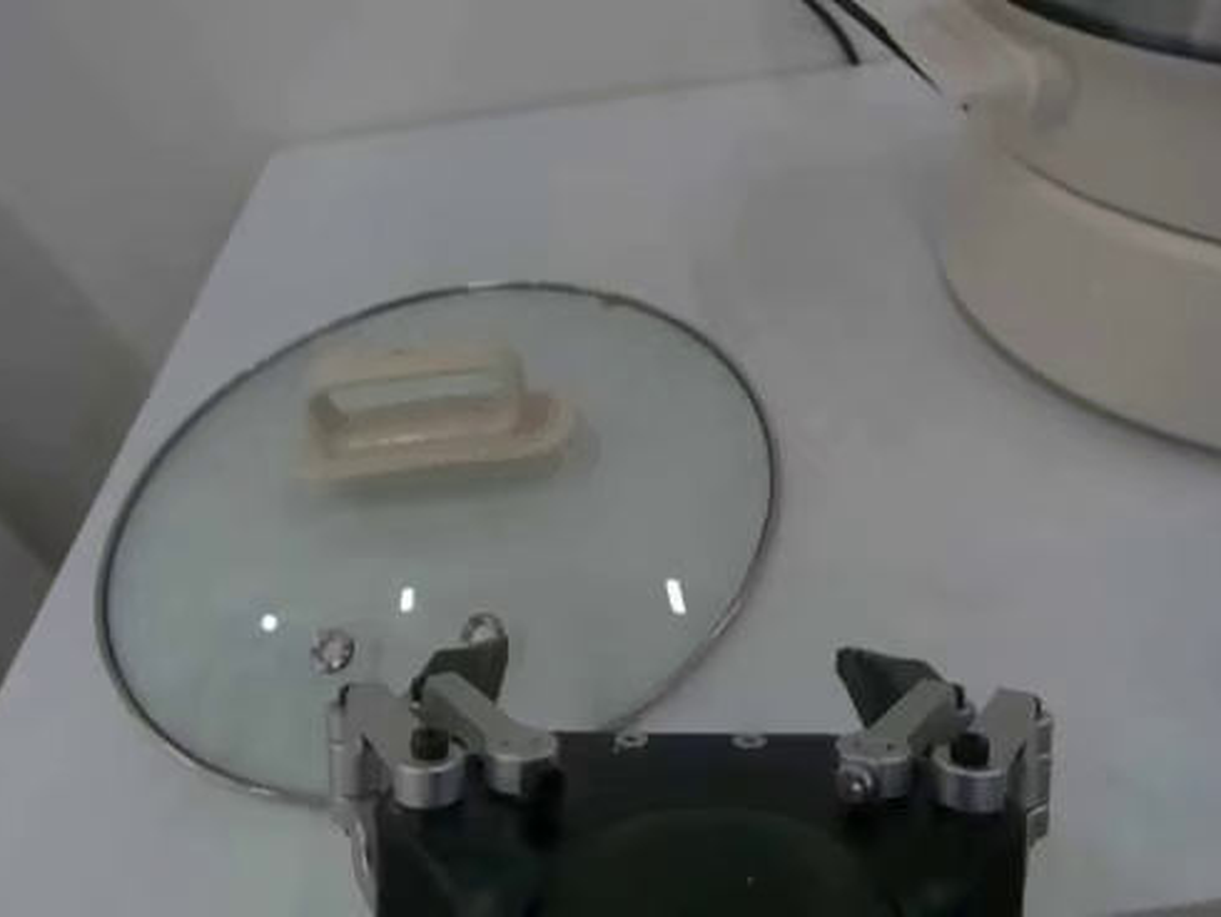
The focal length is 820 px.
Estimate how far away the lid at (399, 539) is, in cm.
33.1
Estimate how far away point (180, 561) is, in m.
0.34
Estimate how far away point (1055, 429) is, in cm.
34.7
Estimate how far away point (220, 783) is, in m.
0.27
